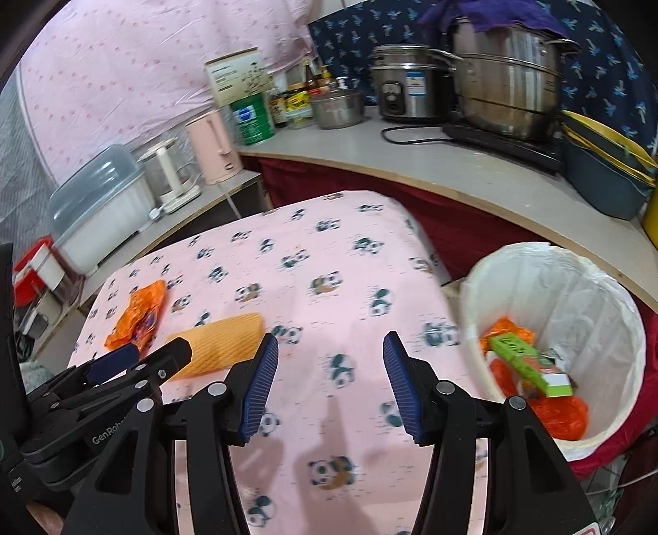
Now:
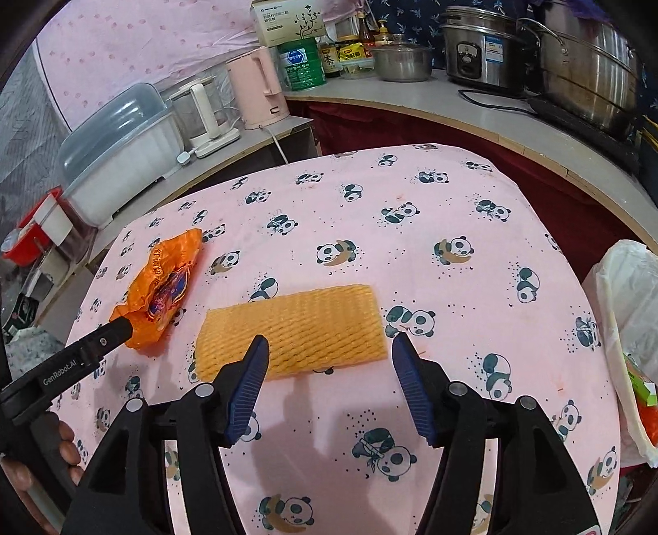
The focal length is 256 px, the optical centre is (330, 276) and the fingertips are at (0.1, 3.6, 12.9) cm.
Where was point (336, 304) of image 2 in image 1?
[236, 326]
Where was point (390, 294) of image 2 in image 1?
[275, 318]
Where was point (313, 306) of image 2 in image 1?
[223, 328]
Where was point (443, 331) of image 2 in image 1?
[306, 339]
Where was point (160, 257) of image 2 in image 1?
[137, 301]
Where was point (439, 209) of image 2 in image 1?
[323, 252]
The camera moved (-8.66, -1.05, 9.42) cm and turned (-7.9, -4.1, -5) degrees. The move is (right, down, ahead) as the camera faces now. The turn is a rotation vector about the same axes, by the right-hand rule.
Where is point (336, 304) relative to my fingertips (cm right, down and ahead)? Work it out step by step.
In image 1: (236, 326)
Lens distortion: too large to triangulate
Estimated depth ≈ 17.2 cm
Right of the camera = (x - centre x) · depth / focal length = (336 - 330) · 17.2 / 256 = 0.4 cm
Down from the camera = (y - centre y) · depth / focal length = (304 - 276) · 17.2 / 256 = 1.9 cm
From the fingertips = (right, down, depth) - fingertips = (0.4, 1.9, 17.2) - (0.1, 3.6, 12.9) = (0.3, -1.7, 4.3) cm
If I closed now, would that point be between the fingertips? no
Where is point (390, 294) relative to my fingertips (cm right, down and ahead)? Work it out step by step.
In image 1: (275, 318)
Lens distortion: small
With the camera's turn undone = (275, 318) rotated by (7.9, 4.1, 5) degrees = (293, 278)
Shift in x = 293 - 390 = -97 px
Pixels from centre = 293 - 330 = -37 px
Depth = (focal length · move right - pixels from centre · move ahead) / shift = (256 · (-8.66) - (-37) · 9.42) / (-97) = (-2216.96 - (-348.54)) / (-97) = -1868.42 / (-97) = 19.3 cm
Right of the camera = (x - centre x) · depth / focal length = (390 - 330) · 19.3 / 256 = 4.5 cm
Down from the camera = (y - centre y) · depth / focal length = (294 - 276) · 19.3 / 256 = 1.4 cm
From the fingertips = (right, down, depth) - fingertips = (4.5, 1.4, 19.3) - (0.1, 3.6, 12.9) = (4.4, -2.2, 6.4) cm
If I closed now, would that point be between the fingertips? no
